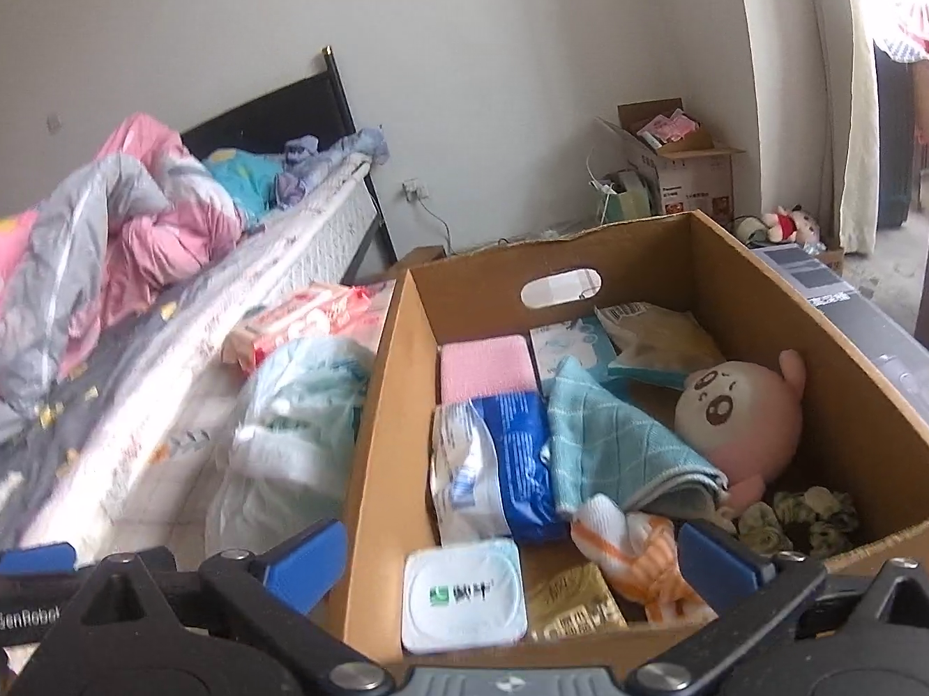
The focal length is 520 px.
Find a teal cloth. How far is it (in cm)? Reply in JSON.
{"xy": [613, 450], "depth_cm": 35.1}
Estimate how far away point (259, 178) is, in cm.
140.4
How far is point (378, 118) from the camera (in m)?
1.769
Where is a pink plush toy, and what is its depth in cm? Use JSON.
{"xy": [737, 412], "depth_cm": 30.3}
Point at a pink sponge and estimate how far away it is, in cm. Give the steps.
Position in the image: (481, 368)
Edge pixels: (441, 375), (530, 361)
Size in pixels = √((530 − 441)² + (375 − 361)²) = 90 px
Physical size ≈ 8.2 cm
Distance = focal length × physical size ÷ size in pixels = 520 × 8.2 ÷ 90 = 47.4 cm
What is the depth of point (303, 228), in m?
1.126
